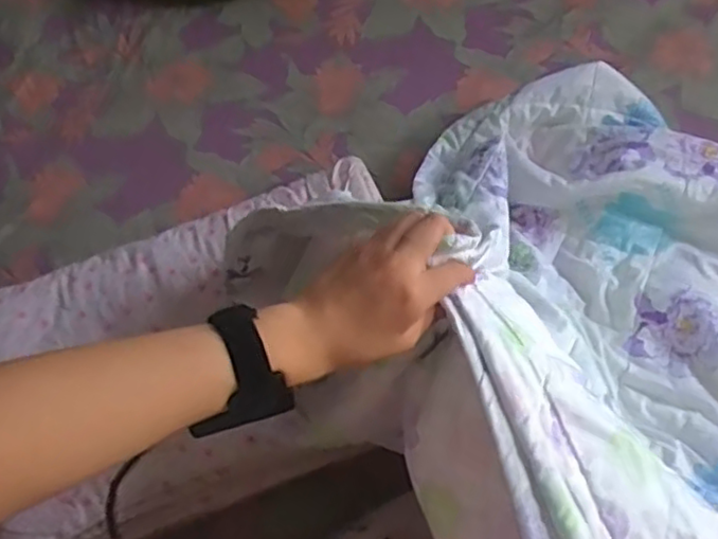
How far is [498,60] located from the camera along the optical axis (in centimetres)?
99.1

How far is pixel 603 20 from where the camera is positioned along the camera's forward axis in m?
0.992

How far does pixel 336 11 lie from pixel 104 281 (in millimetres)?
535

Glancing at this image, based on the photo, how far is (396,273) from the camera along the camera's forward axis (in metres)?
0.430

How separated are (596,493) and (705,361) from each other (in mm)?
337

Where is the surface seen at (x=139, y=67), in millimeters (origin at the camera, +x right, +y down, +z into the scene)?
(-322, -298, 1016)

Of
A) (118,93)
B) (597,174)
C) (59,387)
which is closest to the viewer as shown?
(59,387)

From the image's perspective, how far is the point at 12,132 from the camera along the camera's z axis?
984 mm

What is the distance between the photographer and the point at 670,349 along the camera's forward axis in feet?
2.361

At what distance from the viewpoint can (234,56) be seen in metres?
1.006

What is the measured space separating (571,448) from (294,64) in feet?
2.389

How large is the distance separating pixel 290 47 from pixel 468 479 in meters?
0.734

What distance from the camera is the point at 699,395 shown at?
690 mm

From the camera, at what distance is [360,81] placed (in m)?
0.983

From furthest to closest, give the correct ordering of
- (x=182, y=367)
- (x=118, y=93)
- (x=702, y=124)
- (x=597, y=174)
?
(x=118, y=93) → (x=702, y=124) → (x=597, y=174) → (x=182, y=367)

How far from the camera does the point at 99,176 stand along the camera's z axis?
0.929 metres

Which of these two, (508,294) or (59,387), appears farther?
(508,294)

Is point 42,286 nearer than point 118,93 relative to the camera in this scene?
Yes

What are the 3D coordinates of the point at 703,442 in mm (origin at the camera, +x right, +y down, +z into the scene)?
(328, 164, 656)

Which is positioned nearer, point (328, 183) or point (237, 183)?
point (328, 183)

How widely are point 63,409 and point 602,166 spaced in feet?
2.110

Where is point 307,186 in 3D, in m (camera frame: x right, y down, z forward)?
(-0.061, -0.099, 0.825)

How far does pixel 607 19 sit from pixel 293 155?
506mm
